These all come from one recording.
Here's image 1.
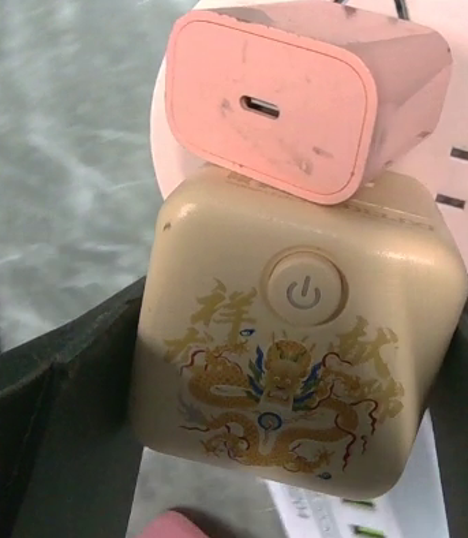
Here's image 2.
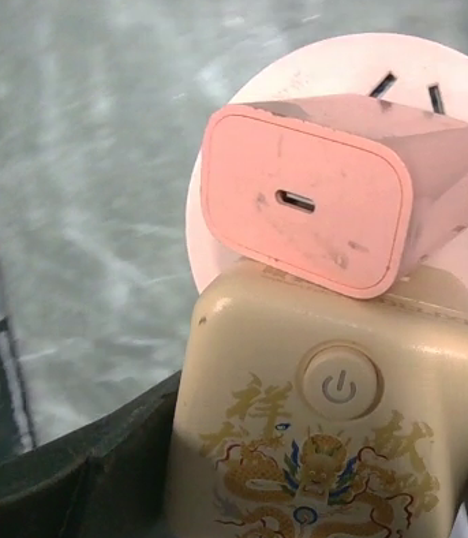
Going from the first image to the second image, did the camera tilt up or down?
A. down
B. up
B. up
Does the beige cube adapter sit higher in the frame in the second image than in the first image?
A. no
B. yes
A. no
